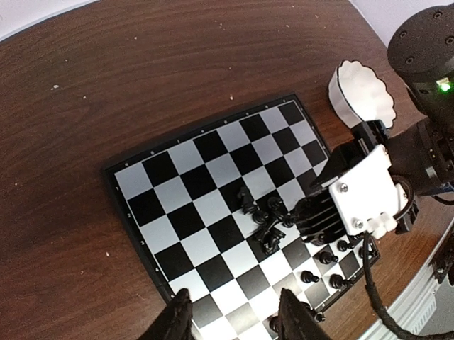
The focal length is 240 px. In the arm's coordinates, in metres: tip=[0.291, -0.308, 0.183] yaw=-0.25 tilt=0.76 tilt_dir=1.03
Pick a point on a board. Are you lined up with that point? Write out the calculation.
Board: pixel (174, 190)
Going straight down, the gripper lands at: (196, 268)
Offset right in the image: about -0.027 m
Offset up in the image: about 0.082 m
Image right, in the arm's axes = (cos(yaw), sin(yaw)) = (cos(-0.25), sin(-0.25)) = (0.969, -0.247)
Image up, in the arm's axes = (-sin(yaw), cos(yaw)) = (0.247, 0.969)
Move = offset right * image right + offset up * image up = -0.027 * (0.969, -0.247) + 0.082 * (0.247, 0.969) = (-0.006, 0.086) m
Target = tip + move = (0.291, -0.308) + (-0.006, 0.086) = (0.285, -0.222) m
Distance to move = sqrt((-0.006)^2 + 0.086^2) = 0.086 m
Lined up (within 0.02 m)? 0.086 >= 0.02, so no
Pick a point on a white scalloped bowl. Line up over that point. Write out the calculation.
White scalloped bowl: pixel (360, 98)
Going straight down, the gripper lands at: (196, 268)
Offset right in the image: about 0.278 m
Offset up in the image: about 0.273 m
Image right, in the arm's axes = (cos(yaw), sin(yaw)) = (cos(-0.25), sin(-0.25)) = (0.969, -0.247)
Image up, in the arm's axes = (-sin(yaw), cos(yaw)) = (0.247, 0.969)
Move = offset right * image right + offset up * image up = 0.278 * (0.969, -0.247) + 0.273 * (0.247, 0.969) = (0.337, 0.196) m
Target = tip + move = (0.291, -0.308) + (0.337, 0.196) = (0.628, -0.112) m
Distance to move = sqrt(0.337^2 + 0.196^2) = 0.390 m
Lined up before the move (within 0.02 m)? 0.390 >= 0.02, so no
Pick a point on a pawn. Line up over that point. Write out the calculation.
Pawn: pixel (327, 258)
Going straight down, the gripper lands at: (196, 268)
Offset right in the image: about 0.160 m
Offset up in the image: about 0.006 m
Image right, in the arm's axes = (cos(yaw), sin(yaw)) = (cos(-0.25), sin(-0.25)) = (0.969, -0.247)
Image up, in the arm's axes = (-sin(yaw), cos(yaw)) = (0.247, 0.969)
Move = offset right * image right + offset up * image up = 0.160 * (0.969, -0.247) + 0.006 * (0.247, 0.969) = (0.157, -0.034) m
Target = tip + move = (0.291, -0.308) + (0.157, -0.034) = (0.448, -0.342) m
Distance to move = sqrt(0.157^2 + (-0.034)^2) = 0.161 m
Lined up before the move (within 0.02 m)? 0.161 >= 0.02, so no
